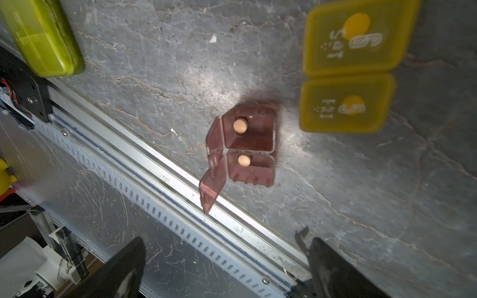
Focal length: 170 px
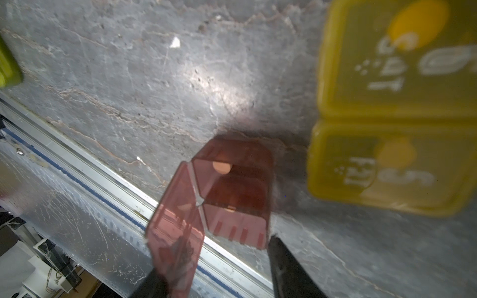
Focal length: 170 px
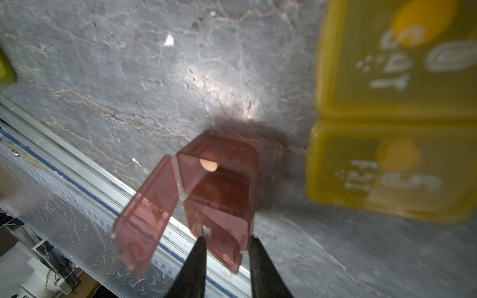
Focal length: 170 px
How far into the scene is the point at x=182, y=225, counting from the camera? ~6.0 inches
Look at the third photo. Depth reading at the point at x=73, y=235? ~13.0 inches
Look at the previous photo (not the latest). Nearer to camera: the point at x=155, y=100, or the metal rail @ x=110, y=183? the point at x=155, y=100
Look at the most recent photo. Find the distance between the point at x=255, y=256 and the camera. ~3.1 inches
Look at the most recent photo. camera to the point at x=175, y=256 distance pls ~7.5 inches
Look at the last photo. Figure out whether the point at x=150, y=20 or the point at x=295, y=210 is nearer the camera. the point at x=150, y=20
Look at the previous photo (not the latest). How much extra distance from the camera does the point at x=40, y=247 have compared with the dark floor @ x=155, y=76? ~15.1 inches
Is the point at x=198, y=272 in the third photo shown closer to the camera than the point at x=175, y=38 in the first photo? yes
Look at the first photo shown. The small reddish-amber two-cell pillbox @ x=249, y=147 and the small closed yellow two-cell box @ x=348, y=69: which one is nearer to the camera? the small closed yellow two-cell box
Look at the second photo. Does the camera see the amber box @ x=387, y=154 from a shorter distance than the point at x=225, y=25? yes
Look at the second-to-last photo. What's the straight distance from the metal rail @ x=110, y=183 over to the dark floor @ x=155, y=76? ~5.5 inches
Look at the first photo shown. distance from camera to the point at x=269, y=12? ~4.0 inches
